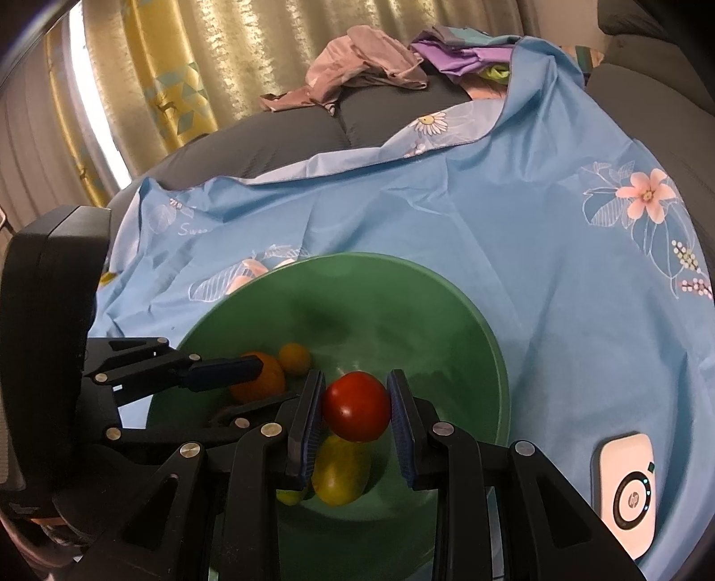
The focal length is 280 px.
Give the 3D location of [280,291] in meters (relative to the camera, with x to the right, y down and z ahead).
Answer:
(-0.057, -0.012, 0.202)

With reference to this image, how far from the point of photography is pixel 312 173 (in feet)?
1.586

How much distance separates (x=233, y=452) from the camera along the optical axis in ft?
0.224

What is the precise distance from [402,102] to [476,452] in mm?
573

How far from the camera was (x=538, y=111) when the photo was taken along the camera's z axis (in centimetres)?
32.1

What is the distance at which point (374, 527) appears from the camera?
4.79 inches

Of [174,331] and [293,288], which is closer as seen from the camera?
[293,288]

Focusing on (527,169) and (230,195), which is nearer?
(527,169)

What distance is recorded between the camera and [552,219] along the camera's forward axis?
11.45 inches

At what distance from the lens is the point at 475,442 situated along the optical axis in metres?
0.068

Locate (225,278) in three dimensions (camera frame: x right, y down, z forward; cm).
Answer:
(-15.7, -3.3, 30.4)

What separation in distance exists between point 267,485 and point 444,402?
0.418 ft

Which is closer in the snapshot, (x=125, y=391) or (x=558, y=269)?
(x=125, y=391)

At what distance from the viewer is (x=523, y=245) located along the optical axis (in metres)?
0.268

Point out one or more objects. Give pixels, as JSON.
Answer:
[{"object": "sofa before ribbed golden curtains", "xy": [178, 67]}]

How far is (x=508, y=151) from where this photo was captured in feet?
1.232

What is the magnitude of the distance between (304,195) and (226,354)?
0.387 m

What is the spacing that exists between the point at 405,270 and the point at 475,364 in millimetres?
72
